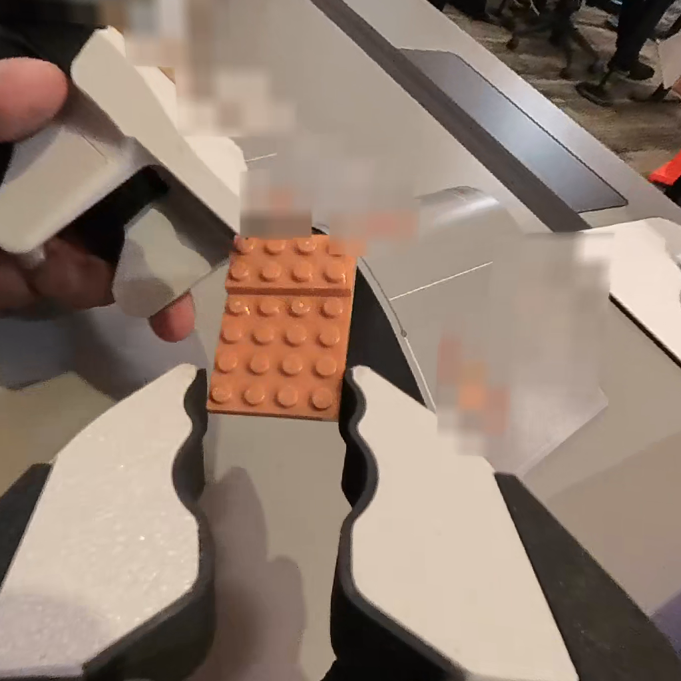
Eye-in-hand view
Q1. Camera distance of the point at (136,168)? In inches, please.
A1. 5.1 in

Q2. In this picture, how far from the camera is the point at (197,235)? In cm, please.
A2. 18.0 cm

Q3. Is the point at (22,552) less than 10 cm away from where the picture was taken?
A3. yes

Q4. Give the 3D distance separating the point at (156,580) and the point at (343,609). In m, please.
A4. 0.026 m

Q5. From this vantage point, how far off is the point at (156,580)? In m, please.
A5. 0.067 m

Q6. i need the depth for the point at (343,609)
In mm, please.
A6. 71 mm

